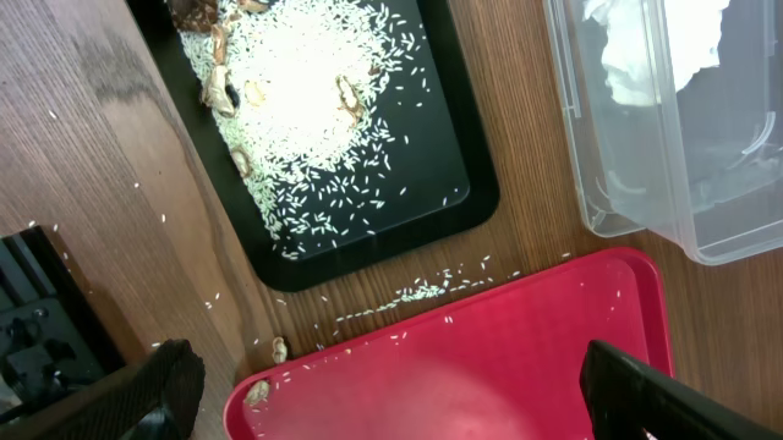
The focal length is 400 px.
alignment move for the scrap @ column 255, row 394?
12.2 cm left; 22.2 cm down
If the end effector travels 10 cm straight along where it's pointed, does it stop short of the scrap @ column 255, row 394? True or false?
true
